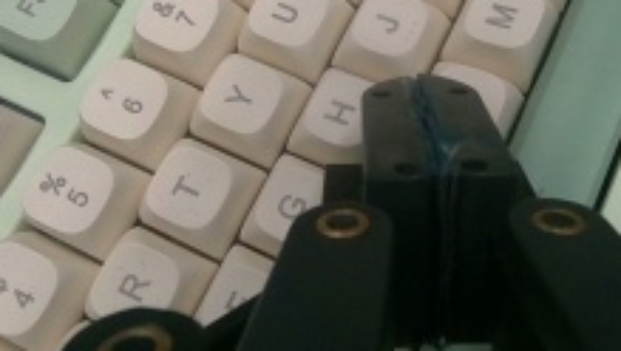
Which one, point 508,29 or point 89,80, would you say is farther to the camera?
point 89,80

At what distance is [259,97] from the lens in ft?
0.376

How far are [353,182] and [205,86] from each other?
0.042 metres

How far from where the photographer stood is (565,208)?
0.077m

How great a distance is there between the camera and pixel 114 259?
0.110m

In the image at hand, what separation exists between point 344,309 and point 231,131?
0.187 ft

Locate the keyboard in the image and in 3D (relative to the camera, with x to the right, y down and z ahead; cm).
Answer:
[208, 72], at (-1.9, -2.0, 12.0)

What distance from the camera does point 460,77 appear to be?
4.22 inches

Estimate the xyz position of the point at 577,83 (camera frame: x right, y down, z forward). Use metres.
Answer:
(0.047, -0.016, 0.103)

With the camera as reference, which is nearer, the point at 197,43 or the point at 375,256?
the point at 375,256

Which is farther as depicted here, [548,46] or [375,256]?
[548,46]

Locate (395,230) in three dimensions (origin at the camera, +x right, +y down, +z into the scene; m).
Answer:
(0.011, 0.007, 0.075)

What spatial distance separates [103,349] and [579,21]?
9.3 cm

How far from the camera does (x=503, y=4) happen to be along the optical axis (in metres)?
0.109

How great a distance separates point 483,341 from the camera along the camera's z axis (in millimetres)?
85

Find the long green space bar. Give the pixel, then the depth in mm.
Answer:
[585,55], 104 mm

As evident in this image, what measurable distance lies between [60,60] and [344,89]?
5.7 cm

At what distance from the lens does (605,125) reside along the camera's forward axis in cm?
10.0

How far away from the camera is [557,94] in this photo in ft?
0.339
